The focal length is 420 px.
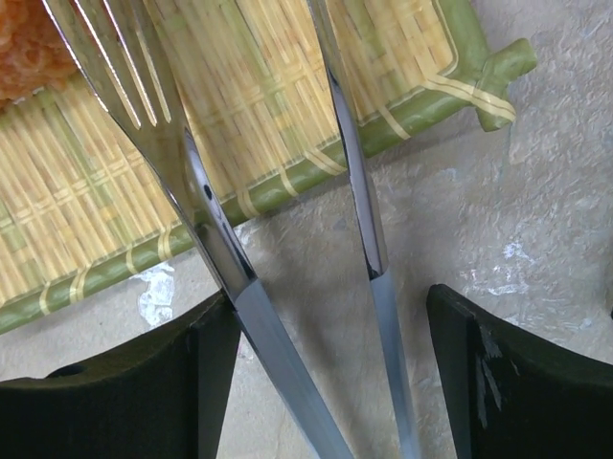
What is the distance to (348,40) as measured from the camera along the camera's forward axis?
0.123 meters

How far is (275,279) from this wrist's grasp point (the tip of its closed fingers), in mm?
25

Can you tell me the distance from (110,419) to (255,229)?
9.2 centimetres

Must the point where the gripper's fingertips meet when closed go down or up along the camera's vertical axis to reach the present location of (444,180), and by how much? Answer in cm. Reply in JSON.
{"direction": "up", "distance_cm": 4.5}

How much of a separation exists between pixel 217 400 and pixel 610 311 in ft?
0.462

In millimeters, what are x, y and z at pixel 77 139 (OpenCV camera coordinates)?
(-76, -30, 145)

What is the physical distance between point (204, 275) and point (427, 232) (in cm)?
8.4

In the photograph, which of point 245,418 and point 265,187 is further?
point 245,418

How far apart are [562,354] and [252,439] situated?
131mm

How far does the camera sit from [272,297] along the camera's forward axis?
0.157 m

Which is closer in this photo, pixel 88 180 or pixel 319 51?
pixel 319 51

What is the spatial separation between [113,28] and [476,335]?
0.116 meters

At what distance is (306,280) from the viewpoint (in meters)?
0.154

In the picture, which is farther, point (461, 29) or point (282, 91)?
point (282, 91)

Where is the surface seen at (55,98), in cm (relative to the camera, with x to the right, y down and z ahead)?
(-8.2, -4.3, 14.2)

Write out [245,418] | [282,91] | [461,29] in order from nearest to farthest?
[461,29] < [282,91] < [245,418]

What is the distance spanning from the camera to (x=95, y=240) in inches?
5.88

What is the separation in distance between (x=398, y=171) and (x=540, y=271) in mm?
63

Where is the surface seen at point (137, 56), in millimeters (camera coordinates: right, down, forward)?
(-43, -44, 110)

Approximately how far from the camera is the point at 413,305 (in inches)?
5.97

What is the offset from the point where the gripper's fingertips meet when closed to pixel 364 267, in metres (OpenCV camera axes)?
(0.011, -0.014, 0.003)

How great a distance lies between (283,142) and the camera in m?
0.134

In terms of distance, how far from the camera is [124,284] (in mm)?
163

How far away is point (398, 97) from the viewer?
0.391 feet

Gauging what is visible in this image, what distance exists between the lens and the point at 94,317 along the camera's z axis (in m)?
0.168

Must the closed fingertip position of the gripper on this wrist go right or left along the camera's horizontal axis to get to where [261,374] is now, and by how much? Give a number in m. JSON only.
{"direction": "left", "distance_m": 0.028}

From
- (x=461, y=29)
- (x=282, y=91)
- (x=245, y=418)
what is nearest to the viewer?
(x=461, y=29)
